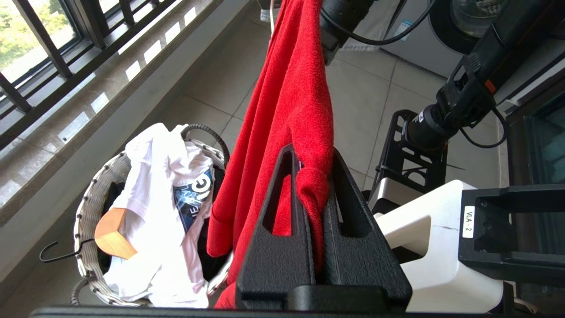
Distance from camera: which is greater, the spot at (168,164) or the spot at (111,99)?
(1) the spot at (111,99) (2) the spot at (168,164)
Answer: (1)
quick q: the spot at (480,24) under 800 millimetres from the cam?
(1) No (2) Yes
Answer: (1)
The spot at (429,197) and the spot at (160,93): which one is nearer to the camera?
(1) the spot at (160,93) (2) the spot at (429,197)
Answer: (2)
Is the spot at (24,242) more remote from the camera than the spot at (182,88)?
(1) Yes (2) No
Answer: (2)
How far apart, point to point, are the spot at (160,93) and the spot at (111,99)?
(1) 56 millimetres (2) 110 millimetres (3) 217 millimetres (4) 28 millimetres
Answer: (3)
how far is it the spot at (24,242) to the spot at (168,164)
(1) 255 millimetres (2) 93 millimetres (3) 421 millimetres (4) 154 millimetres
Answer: (3)
